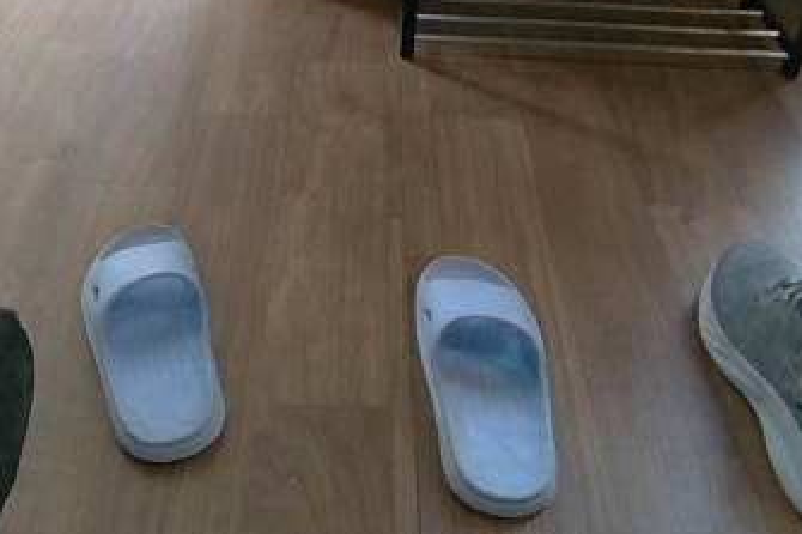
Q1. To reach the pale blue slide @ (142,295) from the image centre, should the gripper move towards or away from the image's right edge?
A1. away from

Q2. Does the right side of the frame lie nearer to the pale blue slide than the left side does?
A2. no

